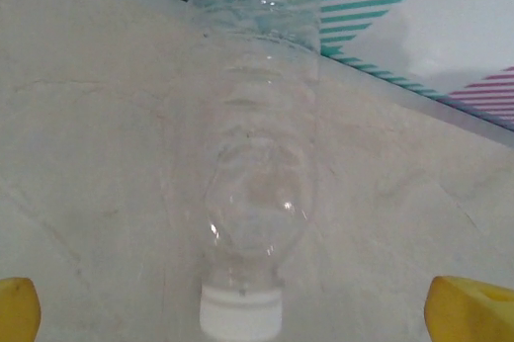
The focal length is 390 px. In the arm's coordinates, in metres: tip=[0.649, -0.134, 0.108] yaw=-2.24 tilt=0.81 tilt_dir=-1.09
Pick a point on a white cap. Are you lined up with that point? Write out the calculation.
White cap: pixel (235, 316)
Going straight down, the gripper lands at: (159, 284)
Error right in the image ≈ 0.023 m
Error up in the image ≈ -0.011 m
Image right, in the arm's axes = (cos(yaw), sin(yaw)) = (cos(-2.24), sin(-2.24)) = (-0.620, -0.784)
Image up, in the arm's axes = (-sin(yaw), cos(yaw)) = (0.784, -0.620)
Move = error right * image right + error up * image up = 0.023 * (-0.620, -0.784) + (-0.011) * (0.784, -0.620) = (-0.023, -0.011) m
Goal = tip + move = (0.649, -0.134) + (-0.023, -0.011) = (0.626, -0.145) m
Length of the move = sqrt((-0.023)^2 + (-0.011)^2) = 0.025 m
Lined up (within 0.02 m)? 0.025 >= 0.02, so no
